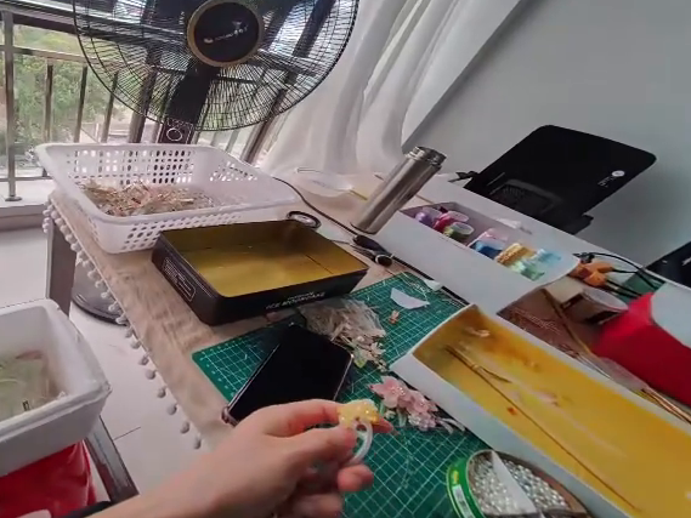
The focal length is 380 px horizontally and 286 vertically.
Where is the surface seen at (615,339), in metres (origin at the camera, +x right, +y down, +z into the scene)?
(0.367, 0.151, 0.774)

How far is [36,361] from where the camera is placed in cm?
47.3

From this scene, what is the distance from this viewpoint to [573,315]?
0.861 m

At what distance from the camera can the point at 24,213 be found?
0.918 m

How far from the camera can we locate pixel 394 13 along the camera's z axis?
5.701 ft

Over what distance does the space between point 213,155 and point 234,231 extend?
214mm

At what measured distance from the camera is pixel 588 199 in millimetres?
2262

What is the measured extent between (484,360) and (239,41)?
1050 millimetres

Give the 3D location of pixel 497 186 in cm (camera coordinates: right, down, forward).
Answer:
(73.6, -51.2, 239.3)

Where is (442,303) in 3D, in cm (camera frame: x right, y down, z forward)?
(13.1, 8.6, 67.8)

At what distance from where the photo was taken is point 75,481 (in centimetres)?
51.3

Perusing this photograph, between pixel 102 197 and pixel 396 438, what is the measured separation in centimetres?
52.9

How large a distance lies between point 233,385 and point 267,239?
328mm

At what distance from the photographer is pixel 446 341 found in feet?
1.854

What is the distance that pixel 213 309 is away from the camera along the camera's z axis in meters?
0.389

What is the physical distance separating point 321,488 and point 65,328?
367 mm

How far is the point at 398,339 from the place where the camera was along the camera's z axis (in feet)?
1.806
